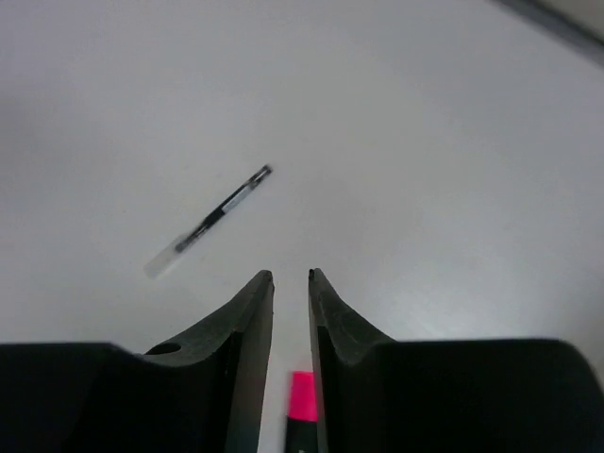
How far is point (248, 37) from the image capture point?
1.339 ft

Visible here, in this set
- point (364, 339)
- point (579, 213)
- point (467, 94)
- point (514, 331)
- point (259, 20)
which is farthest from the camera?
point (259, 20)

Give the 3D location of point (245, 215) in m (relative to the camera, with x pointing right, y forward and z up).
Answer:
(-0.052, 0.337, 0.012)

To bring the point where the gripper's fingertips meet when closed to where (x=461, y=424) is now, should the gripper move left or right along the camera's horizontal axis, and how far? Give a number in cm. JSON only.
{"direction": "right", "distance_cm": 1.8}

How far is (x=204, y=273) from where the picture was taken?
32.0cm

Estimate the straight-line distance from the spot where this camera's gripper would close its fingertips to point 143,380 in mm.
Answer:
112

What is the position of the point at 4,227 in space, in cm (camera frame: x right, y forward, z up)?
(-27.7, 34.1, 0.1)

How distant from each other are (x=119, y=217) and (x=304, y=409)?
231 millimetres

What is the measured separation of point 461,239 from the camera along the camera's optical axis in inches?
12.85

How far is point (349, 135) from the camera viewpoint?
1.190 ft

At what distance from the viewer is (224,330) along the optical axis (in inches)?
3.37

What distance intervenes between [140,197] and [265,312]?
0.898 ft

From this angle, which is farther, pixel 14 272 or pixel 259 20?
pixel 259 20

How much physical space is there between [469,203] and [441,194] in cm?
2.6

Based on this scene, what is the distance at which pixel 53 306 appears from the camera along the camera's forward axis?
0.315 m

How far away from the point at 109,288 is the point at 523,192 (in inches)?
14.90

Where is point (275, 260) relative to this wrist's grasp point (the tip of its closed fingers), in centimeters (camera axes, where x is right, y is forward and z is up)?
(-2.0, 17.4, -0.8)

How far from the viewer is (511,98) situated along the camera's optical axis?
0.374 meters

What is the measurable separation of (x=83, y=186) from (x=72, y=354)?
14.71 inches

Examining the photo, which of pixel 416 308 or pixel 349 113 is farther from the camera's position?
pixel 349 113

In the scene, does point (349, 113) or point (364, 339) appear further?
point (349, 113)

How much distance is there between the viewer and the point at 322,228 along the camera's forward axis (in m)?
0.332

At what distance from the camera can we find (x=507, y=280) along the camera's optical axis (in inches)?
12.35

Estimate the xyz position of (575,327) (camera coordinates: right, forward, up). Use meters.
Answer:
(0.221, 0.301, -0.080)

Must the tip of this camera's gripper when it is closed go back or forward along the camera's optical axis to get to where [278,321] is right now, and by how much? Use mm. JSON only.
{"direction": "forward", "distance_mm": 157}

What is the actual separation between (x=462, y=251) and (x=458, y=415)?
0.319m

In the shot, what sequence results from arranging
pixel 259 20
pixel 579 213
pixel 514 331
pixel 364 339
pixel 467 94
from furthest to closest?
pixel 259 20 > pixel 467 94 > pixel 579 213 > pixel 514 331 > pixel 364 339
